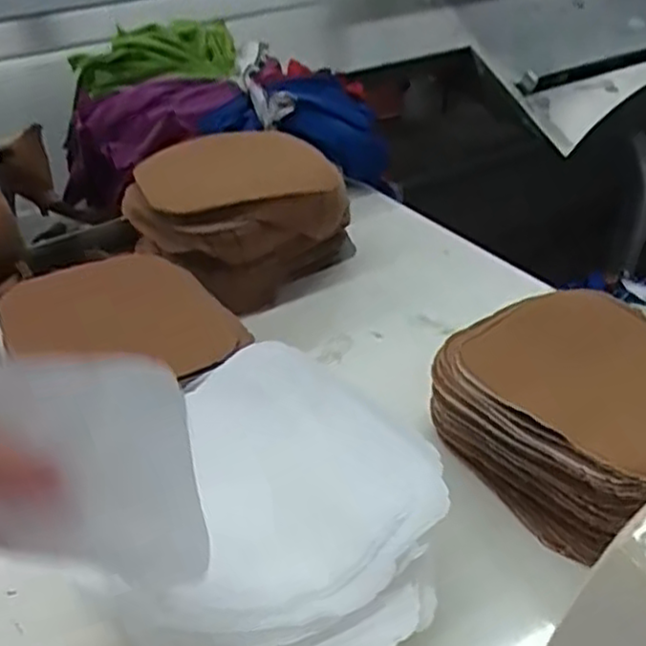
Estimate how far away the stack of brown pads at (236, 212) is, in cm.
57.7
